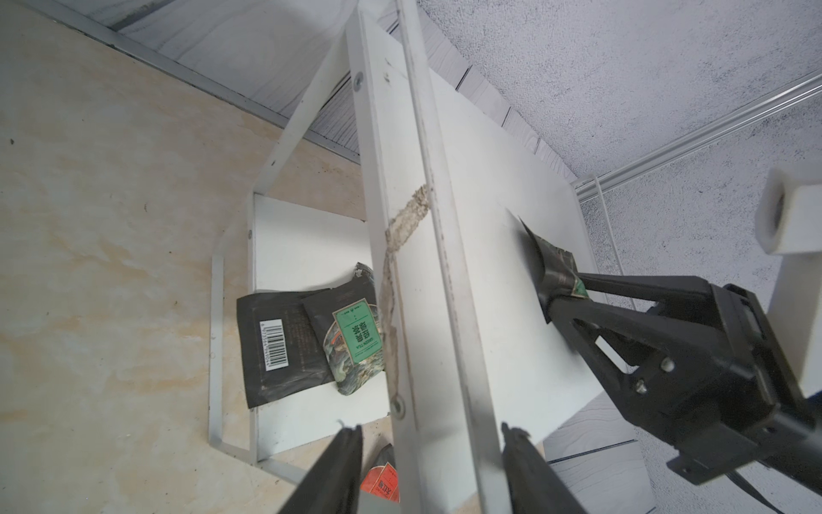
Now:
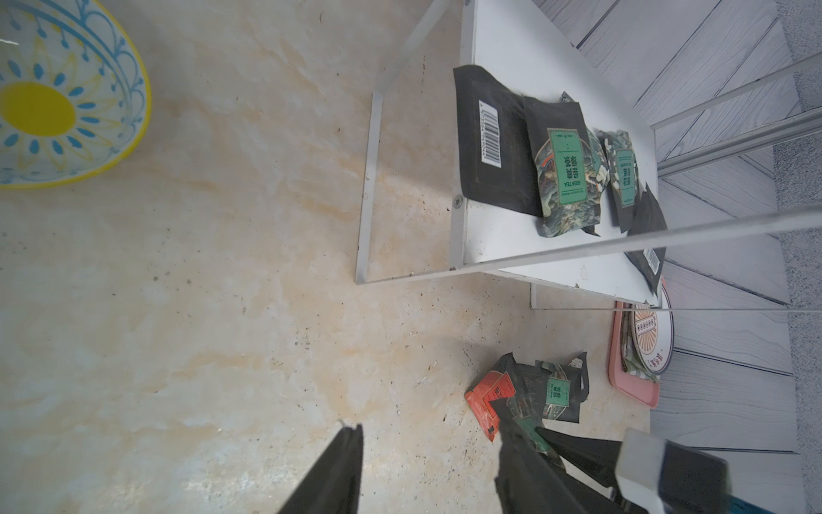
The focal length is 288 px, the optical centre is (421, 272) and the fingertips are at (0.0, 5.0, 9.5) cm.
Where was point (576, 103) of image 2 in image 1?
[364, 274]
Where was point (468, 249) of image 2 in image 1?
[261, 446]
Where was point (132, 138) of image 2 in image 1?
out of view
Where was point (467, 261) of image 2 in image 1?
[261, 458]
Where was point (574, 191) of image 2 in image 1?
[367, 347]
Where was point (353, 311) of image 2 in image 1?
[209, 472]
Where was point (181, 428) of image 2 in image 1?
out of view
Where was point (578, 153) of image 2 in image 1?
[367, 317]
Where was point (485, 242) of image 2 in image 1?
[281, 430]
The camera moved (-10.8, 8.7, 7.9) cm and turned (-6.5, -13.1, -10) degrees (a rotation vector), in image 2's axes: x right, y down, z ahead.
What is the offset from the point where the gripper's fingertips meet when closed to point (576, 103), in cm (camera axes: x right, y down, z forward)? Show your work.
Match in image 1: (364, 274)
Lens distortion: small
Corrected for the turn = (364, 274) rotated by (6.5, 13.1, 10) degrees = (434, 237)
Shift in x = 434 - 576 = -142 px
Pixels from centre = 434 - 421 = 13 px
Depth = (focal length * move right - pixels from centre * move ahead) / shift = (288 * (-10.8) - 13 * 7.9) / (-142) = (-3110.4 - 102.7) / (-142) = -3213.1 / (-142) = 22.6 cm
Right of the camera ≈ 12.1 cm
Down from the camera ≈ -12.4 cm
From the fingertips = (right, down, depth) - fingertips = (12.1, -12.4, 22.6) - (0.0, 5.0, 9.5) = (12.1, -17.4, 13.1) cm
Is that point where the fingertips would close? no
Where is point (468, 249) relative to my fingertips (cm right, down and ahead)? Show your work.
Match in image 1: (261, 446)
Lens distortion: small
Corrected for the turn = (261, 446) rotated by (6.5, 13.1, 10) degrees = (324, 370)
Shift in x = 324 - 468 = -144 px
Pixels from centre = 324 - 421 = -97 px
Depth = (focal length * move right - pixels from centre * move ahead) / shift = (288 * (-10.8) - (-97) * 7.9) / (-144) = (-3110.4 - (-766.3)) / (-144) = -2344.1 / (-144) = 16.3 cm
Right of the camera = (x - centre x) * depth / focal length = (468 - 421) * 16.3 / 288 = 2.7 cm
Down from the camera = (y - centre y) * depth / focal length = (249 - 272) * 16.3 / 288 = -1.3 cm
From the fingertips = (right, down, depth) - fingertips = (2.7, -1.3, 16.3) - (0.0, 5.0, 9.5) = (2.7, -6.3, 6.8) cm
Is that point where the fingertips would close? no
